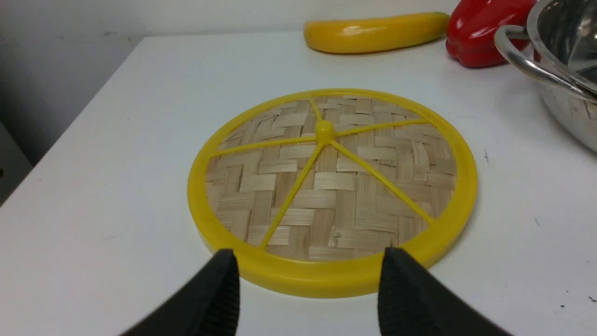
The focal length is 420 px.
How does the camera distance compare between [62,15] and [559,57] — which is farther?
[62,15]

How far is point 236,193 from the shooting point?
30.0 centimetres

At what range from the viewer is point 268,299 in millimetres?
258

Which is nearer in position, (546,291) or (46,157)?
(546,291)

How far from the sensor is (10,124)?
65.1 centimetres

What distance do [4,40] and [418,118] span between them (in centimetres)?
54.0

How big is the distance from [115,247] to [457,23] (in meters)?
0.37

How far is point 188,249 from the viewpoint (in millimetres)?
289

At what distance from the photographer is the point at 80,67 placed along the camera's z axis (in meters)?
0.58

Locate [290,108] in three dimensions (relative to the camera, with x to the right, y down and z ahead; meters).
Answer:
(-0.008, -0.058, 0.375)

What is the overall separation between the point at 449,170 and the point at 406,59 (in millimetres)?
201

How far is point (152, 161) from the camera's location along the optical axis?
36.0cm

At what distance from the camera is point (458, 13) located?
1.400 ft

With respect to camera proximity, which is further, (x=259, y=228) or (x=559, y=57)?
(x=559, y=57)

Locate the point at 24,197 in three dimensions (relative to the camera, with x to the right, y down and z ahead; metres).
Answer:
(-0.220, 0.019, 0.337)

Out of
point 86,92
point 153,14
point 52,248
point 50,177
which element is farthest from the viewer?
point 86,92

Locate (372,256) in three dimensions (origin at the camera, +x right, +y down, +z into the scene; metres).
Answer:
(0.044, 0.051, 0.255)

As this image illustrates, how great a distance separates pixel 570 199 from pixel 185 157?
0.979ft

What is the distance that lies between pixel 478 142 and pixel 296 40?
258 millimetres

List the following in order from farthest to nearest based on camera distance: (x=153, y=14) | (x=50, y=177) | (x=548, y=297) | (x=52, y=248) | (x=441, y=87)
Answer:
(x=153, y=14), (x=441, y=87), (x=50, y=177), (x=52, y=248), (x=548, y=297)

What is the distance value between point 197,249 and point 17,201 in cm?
16.2

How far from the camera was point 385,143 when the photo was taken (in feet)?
1.06

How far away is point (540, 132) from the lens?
0.36 meters
